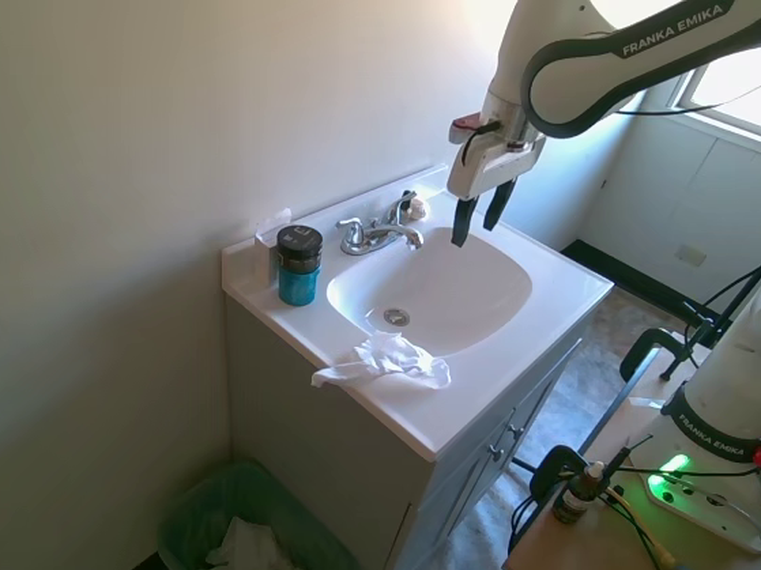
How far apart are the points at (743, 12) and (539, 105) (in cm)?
18.4
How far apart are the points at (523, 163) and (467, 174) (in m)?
0.144
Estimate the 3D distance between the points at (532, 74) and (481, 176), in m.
0.161
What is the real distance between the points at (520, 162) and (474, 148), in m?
0.130
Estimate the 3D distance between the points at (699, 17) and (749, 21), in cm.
4.0
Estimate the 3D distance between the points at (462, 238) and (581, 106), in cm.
28.6
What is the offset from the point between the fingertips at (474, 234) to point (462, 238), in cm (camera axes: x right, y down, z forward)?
-2.7, 1.3, -4.1
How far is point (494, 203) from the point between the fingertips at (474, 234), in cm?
5.9
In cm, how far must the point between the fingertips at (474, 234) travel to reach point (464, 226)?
6.5
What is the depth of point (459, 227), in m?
0.816
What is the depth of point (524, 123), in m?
0.703
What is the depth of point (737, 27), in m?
0.483
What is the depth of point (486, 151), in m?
0.705
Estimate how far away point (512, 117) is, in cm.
70.1
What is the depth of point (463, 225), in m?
0.807
